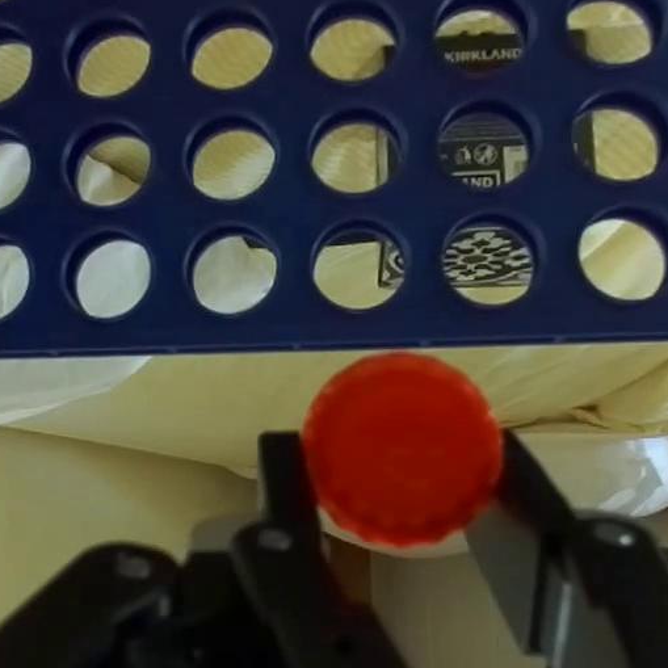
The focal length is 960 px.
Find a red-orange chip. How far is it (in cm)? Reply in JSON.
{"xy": [399, 427], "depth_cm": 15.4}
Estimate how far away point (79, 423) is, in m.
1.563
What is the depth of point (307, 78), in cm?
26.7
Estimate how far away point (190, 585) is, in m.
0.124
